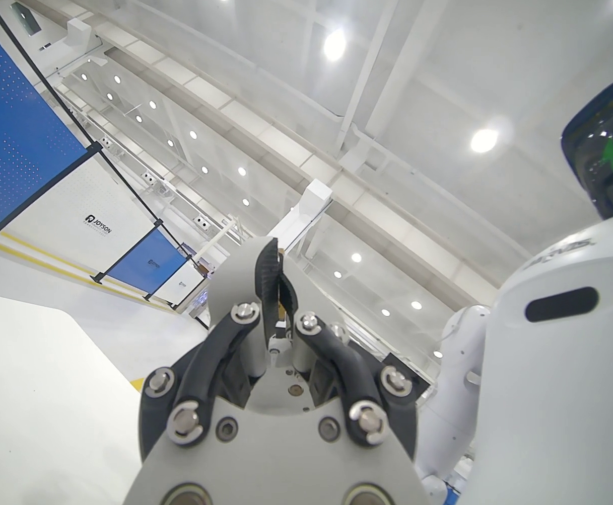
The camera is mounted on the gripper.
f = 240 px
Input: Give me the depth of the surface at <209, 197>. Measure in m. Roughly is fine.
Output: Approx. 6.55m
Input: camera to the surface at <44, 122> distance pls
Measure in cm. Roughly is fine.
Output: Approx. 145cm
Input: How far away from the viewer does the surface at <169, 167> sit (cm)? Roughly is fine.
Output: Approx. 654cm
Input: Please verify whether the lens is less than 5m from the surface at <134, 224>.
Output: Yes
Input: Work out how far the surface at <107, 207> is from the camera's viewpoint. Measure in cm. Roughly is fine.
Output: Approx. 236cm
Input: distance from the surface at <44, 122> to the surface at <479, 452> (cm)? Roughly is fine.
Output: Approx. 264cm
